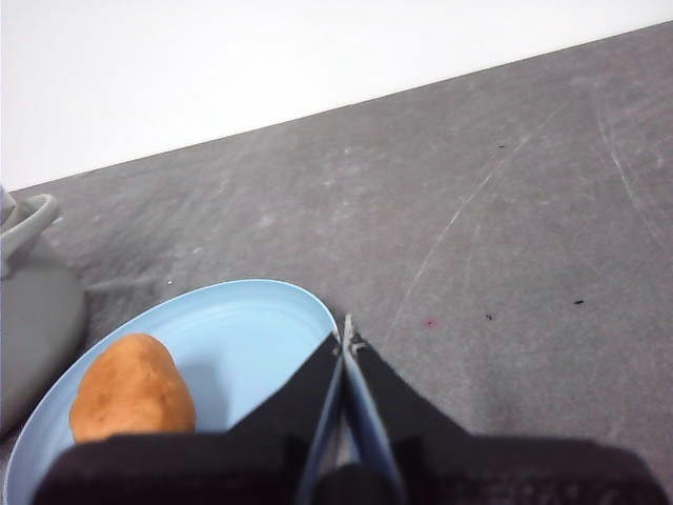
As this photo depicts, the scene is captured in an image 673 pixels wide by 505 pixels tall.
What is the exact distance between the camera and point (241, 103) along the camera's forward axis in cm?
76.4

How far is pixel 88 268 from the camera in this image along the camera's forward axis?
51.0 centimetres

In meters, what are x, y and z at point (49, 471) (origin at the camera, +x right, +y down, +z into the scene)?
(-0.033, 0.025, 0.053)

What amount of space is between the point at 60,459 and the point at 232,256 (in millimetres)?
400

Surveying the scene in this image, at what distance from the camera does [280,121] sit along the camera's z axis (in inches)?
30.50

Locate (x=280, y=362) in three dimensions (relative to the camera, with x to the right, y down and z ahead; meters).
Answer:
(-0.042, 0.072, 0.306)

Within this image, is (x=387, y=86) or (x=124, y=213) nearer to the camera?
(x=124, y=213)

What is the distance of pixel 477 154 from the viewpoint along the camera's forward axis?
0.475 m

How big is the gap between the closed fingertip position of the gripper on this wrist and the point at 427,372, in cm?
15.3

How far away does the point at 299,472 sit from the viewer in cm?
6.7

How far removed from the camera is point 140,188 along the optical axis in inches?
26.91

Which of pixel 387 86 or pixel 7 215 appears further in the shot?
pixel 387 86

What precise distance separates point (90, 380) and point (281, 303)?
128mm

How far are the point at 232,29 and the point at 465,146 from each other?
0.418m

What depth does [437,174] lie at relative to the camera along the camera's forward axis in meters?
0.466

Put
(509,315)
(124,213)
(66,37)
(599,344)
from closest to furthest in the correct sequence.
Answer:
(599,344) → (509,315) → (124,213) → (66,37)

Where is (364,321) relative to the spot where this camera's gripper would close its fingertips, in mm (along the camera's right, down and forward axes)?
(13, 22, 190)

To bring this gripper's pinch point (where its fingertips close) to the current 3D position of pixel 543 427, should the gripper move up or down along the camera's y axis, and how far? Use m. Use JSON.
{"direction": "down", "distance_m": 0.058}

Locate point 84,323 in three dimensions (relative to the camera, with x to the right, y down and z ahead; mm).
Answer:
(-209, 58, 383)

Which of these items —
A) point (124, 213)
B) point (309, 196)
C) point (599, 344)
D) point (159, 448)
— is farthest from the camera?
point (124, 213)

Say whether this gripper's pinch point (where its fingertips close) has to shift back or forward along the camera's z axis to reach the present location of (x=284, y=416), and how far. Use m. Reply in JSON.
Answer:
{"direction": "back", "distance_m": 0.050}

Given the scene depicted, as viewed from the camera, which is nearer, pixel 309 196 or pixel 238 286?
pixel 238 286

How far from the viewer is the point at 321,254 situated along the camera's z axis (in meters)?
0.408

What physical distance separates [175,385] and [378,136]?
1.383ft

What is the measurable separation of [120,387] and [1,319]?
0.394 ft

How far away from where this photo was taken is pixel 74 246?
57.2 cm

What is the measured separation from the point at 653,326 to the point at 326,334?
183 mm
